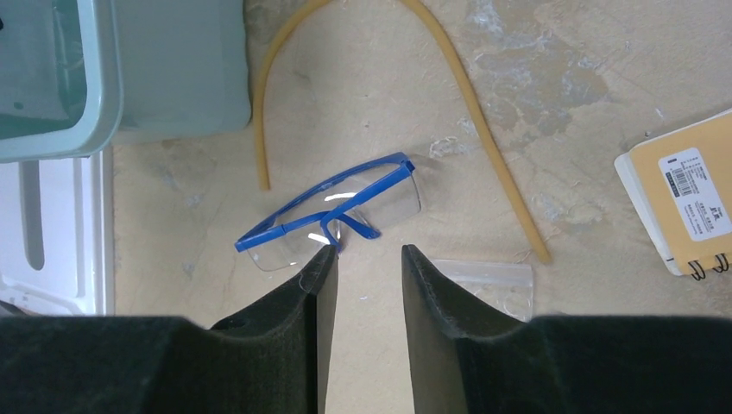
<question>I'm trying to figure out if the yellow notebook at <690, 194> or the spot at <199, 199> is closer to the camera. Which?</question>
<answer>the yellow notebook at <690, 194></answer>
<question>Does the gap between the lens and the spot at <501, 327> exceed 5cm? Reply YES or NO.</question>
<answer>YES</answer>
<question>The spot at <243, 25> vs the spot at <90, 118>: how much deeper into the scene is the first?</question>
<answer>12.8cm</answer>
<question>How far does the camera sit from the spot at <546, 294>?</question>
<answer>25.3cm</answer>
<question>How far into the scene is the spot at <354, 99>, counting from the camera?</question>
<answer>28.7cm</answer>
